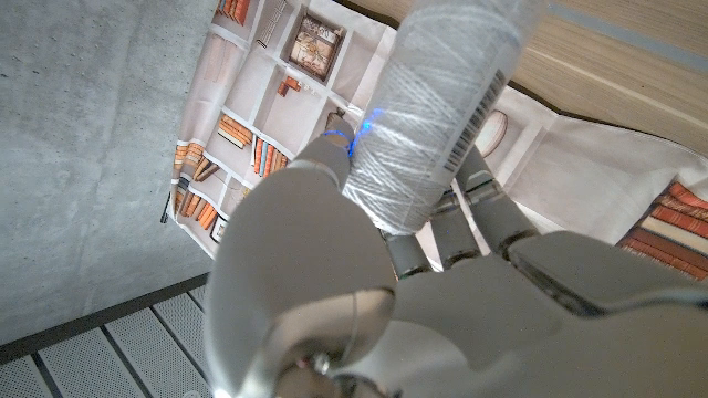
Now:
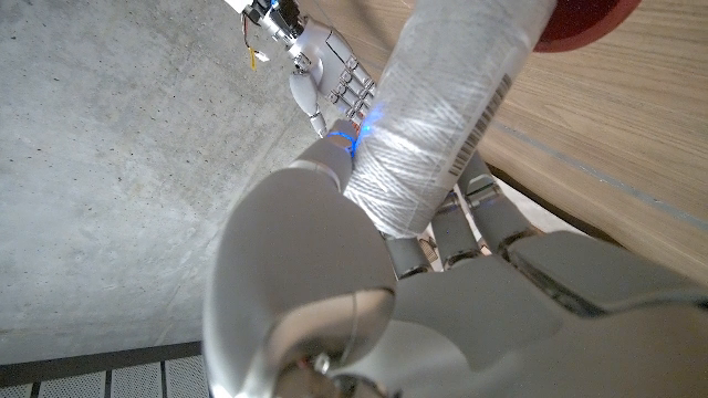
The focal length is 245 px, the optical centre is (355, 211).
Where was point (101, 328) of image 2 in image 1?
out of view
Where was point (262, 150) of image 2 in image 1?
[120, 50]
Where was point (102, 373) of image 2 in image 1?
[27, 357]
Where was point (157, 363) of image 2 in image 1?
[96, 329]
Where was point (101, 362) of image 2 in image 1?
[17, 347]
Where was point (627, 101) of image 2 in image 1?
out of view
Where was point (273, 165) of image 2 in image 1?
[145, 71]
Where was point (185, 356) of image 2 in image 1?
[126, 314]
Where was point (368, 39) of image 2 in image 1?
out of view
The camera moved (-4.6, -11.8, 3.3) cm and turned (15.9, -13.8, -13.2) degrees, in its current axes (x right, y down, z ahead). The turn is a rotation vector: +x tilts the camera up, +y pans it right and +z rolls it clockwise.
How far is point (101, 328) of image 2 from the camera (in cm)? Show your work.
Same point in image 1: out of view, so can't triangulate
Depth by eye ~ 101.5 cm
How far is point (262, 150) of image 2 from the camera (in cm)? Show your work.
Same point in image 1: (120, 50)
Lens distortion: small, but non-square pixels can throw off triangulation
Depth by eye ~ 96.4 cm
